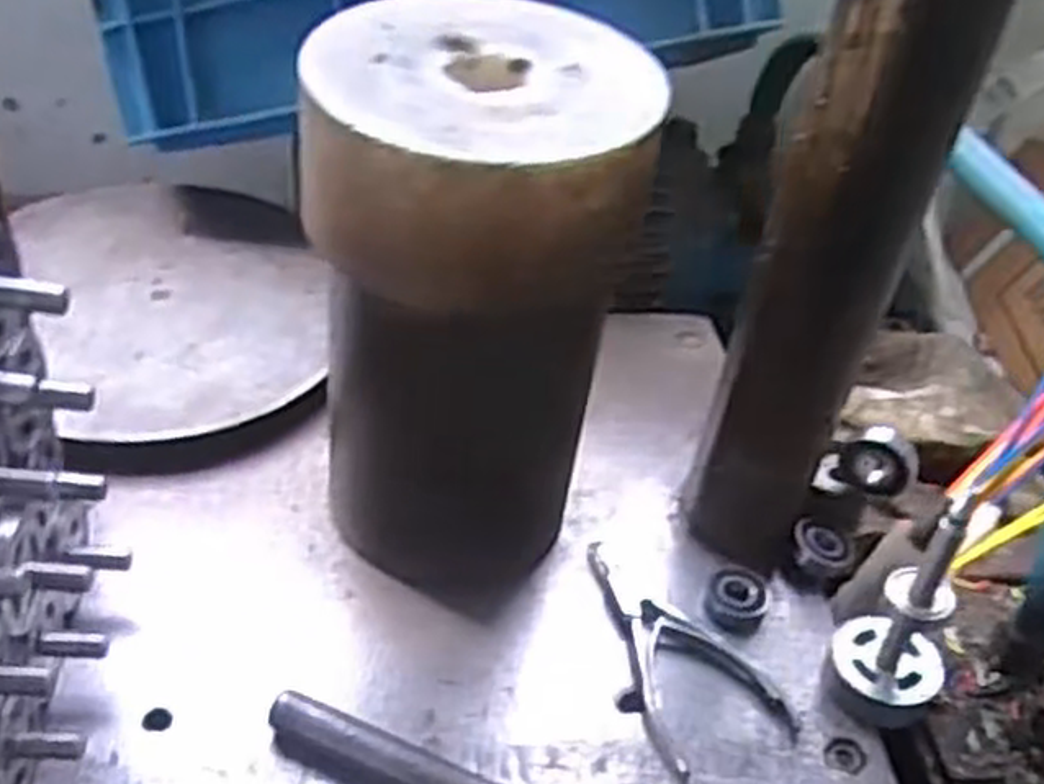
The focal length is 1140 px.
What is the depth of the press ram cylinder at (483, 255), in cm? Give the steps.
Endpoints: (476, 0), (476, 588)
True size ≈ 28.2 cm
Size in the image = 588 − 0 = 588 px
Depth = focal length × true size ÷ size in the image = 1140 × 28.2 ÷ 588 = 54.7 cm
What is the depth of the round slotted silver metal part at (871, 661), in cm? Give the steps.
Endpoints: (830, 662), (944, 662)
True size ≈ 5.6 cm
Size in the image = 944 − 830 = 114 px
Depth = focal length × true size ÷ size in the image = 1140 × 5.6 ÷ 114 = 56.0 cm
